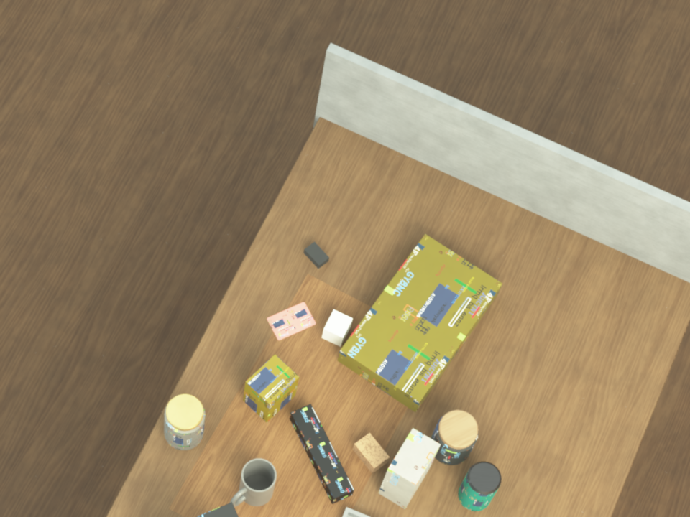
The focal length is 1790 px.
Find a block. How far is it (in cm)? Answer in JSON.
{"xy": [337, 327], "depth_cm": 358.3}
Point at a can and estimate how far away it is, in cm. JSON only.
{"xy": [479, 486], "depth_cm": 340.3}
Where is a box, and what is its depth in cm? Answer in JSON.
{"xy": [321, 454], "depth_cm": 348.5}
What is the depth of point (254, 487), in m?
3.480
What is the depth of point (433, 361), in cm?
356.2
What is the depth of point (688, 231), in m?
3.588
